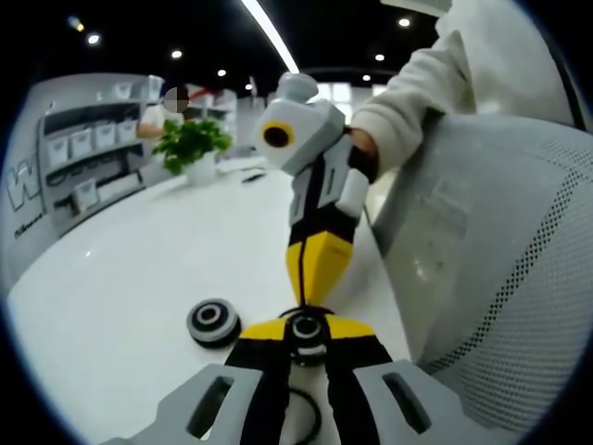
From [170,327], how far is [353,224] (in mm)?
178

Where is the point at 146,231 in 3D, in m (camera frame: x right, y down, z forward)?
(-0.335, 0.007, 0.331)

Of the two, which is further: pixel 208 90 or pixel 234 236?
pixel 208 90

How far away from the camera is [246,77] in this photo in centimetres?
376.4

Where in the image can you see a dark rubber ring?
(196, 321)

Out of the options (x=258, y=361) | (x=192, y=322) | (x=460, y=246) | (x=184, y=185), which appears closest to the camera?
(x=258, y=361)

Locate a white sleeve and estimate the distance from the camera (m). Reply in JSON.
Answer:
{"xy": [409, 111], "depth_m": 0.188}

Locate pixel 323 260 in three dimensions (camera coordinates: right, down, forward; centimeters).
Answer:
(1.4, 2.0, 12.2)

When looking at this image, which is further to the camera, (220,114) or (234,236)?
(220,114)

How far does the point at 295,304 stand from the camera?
0.162m

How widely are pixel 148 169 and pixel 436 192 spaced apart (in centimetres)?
150.6

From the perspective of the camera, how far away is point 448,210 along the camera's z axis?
0.167 metres

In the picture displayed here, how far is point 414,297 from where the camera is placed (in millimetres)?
168

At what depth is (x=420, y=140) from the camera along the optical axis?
0.204 m

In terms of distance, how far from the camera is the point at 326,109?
0.476 feet

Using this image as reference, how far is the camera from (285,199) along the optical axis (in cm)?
43.1

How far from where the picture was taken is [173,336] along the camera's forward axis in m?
0.122

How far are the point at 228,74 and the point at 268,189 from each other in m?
4.938

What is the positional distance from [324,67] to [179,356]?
200.19 inches
